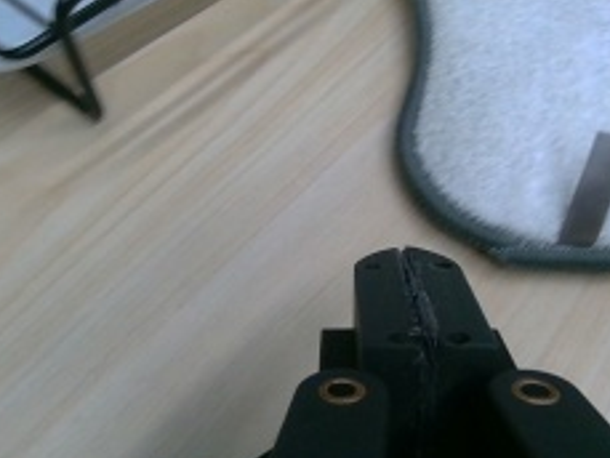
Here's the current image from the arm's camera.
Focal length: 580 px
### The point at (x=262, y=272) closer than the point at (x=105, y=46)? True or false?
True

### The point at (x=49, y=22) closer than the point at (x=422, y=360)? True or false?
False

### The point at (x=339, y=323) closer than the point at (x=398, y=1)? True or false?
True

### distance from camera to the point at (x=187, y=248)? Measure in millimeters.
163mm from the camera.

